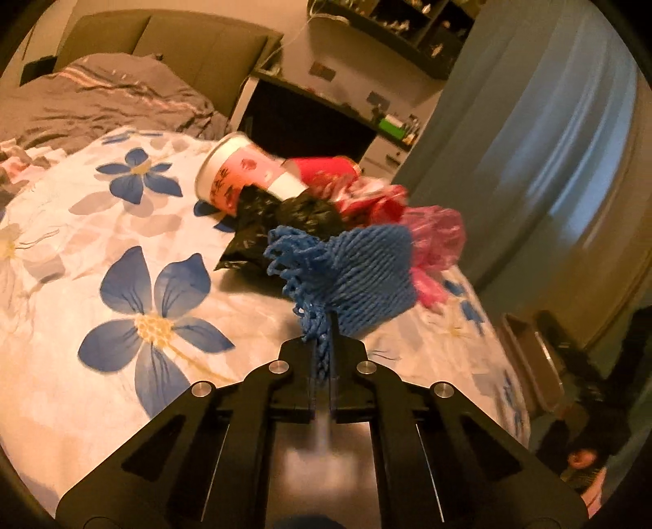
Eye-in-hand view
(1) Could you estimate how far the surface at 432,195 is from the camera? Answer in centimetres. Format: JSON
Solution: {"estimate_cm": 100.7}
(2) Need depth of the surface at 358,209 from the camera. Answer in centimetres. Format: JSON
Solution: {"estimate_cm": 21.3}
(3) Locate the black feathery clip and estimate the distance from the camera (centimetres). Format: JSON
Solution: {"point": null, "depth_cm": null}
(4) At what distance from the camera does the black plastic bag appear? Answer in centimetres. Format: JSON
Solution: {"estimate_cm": 16.1}
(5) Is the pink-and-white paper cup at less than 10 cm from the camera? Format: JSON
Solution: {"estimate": false}
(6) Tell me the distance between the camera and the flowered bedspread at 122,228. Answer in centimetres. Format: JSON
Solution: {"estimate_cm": 13.7}
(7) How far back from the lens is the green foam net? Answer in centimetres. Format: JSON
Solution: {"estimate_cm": null}
